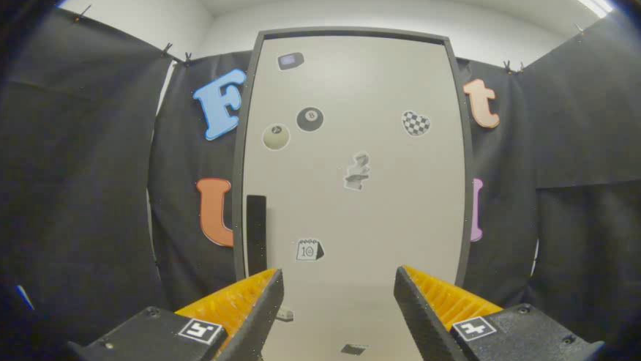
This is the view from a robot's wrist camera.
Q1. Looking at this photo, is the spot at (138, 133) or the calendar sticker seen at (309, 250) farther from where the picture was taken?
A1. The spot at (138, 133).

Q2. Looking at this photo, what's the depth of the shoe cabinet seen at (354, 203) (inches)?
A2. 14.2 in.

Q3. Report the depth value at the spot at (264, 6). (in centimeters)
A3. 149.2 cm.

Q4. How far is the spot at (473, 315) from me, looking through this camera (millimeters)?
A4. 72 mm.

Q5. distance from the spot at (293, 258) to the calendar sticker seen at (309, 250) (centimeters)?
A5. 3.1 cm.

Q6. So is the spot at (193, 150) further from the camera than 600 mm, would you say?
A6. Yep.

